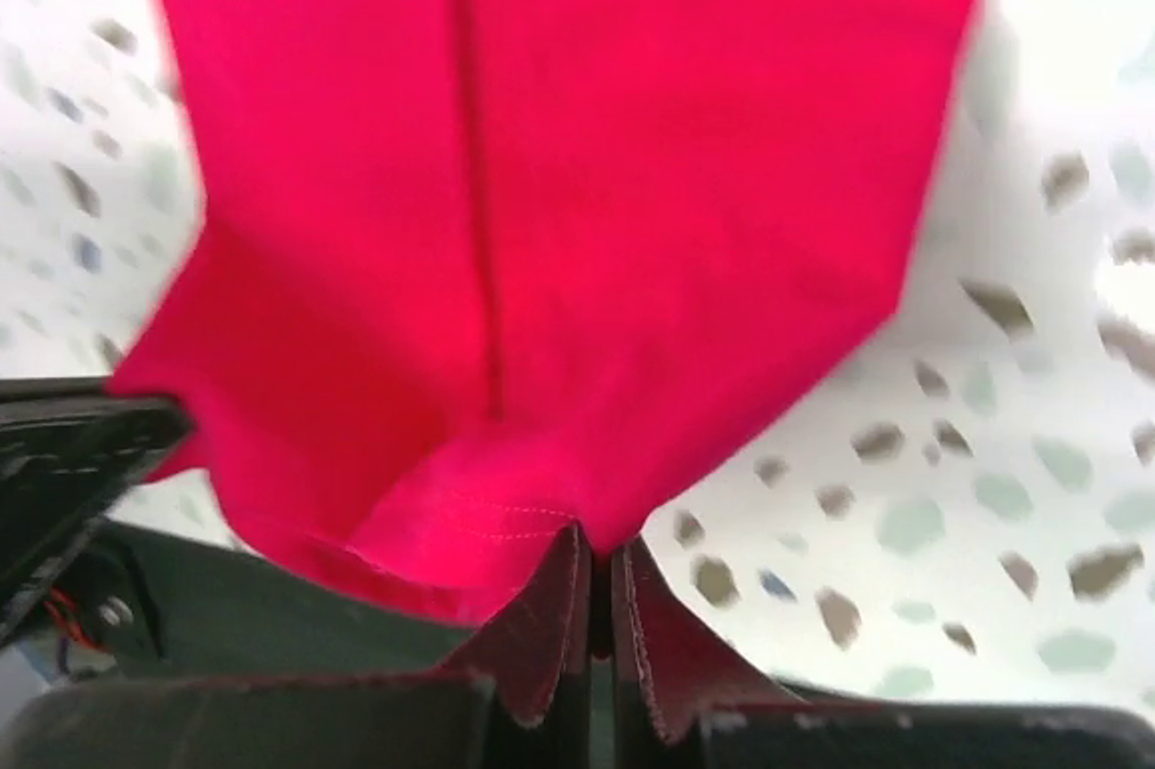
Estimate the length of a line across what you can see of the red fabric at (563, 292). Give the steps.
Physical span ≈ 21.1 cm
Endpoints: (170, 292), (898, 292)
Span in pixels = 898 − 170 = 728 px
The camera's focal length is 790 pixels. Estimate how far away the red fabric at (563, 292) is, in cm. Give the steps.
Depth = focal length × physical span ÷ span in pixels = 790 × 21.1 ÷ 728 = 22.9 cm
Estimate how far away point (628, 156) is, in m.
0.203
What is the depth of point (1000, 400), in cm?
20.1
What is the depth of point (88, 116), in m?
0.281
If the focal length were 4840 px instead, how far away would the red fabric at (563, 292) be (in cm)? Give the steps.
Depth = focal length × physical span ÷ span in pixels = 4840 × 21.1 ÷ 728 = 140.3 cm
